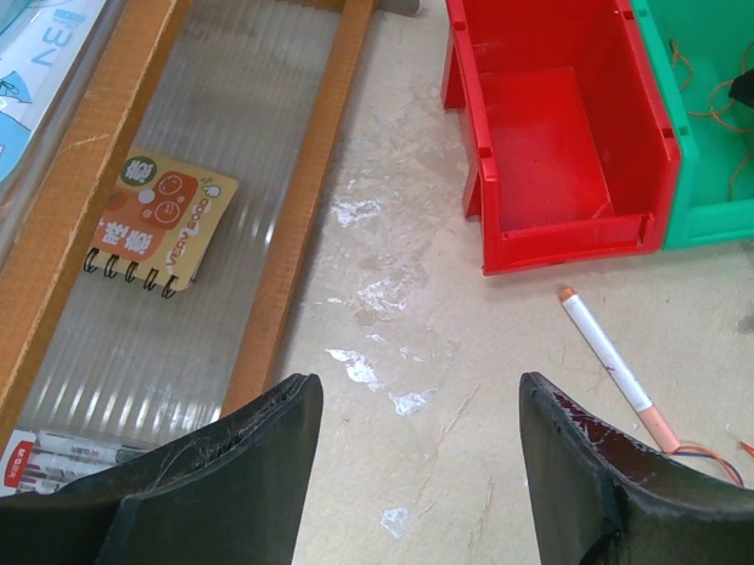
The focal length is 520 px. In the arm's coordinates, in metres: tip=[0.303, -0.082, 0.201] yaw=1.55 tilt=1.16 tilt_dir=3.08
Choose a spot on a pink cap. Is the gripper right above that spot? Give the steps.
Pink cap: at (654, 422)
Where the gripper would land: (403, 433)
Gap right in the image ≈ 0.160 m
Gap up in the image ≈ 0.006 m
Image right, in the arm's axes = (cos(yaw), sin(yaw)) = (cos(1.55), sin(1.55)) = (0.021, 1.000)
Image up, in the arm's axes = (-sin(yaw), cos(yaw)) = (-1.000, 0.021)
Move = gap right × image right + gap up × image up = 0.160 × (0.021, 1.000) + 0.006 × (-1.000, 0.021) = (-0.003, 0.160) m
Goal = tip + move = (0.303, -0.082) + (-0.003, 0.160) = (0.300, 0.078) m
Distance to move = √((-0.003)² + 0.160²) = 0.160 m
Lined up (within 0.02 m)? 0.160 ≥ 0.02, so no
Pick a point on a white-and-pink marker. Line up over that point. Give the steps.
White-and-pink marker: at (603, 349)
Where the gripper would land: (403, 433)
Gap right in the image ≈ 0.130 m
Gap up in the image ≈ 0.054 m
Image right, in the arm's axes = (cos(yaw), sin(yaw)) = (cos(1.55), sin(1.55)) = (0.021, 1.000)
Image up, in the arm's axes = (-sin(yaw), cos(yaw)) = (-1.000, 0.021)
Move = gap right × image right + gap up × image up = 0.130 × (0.021, 1.000) + 0.054 × (-1.000, 0.021) = (-0.051, 0.131) m
Goal = tip + move = (0.303, -0.082) + (-0.051, 0.131) = (0.252, 0.049) m
Distance to move = √((-0.051)² + 0.131²) = 0.141 m
Lined up before moving (within 0.02 m)? 0.141 ≥ 0.02, so no
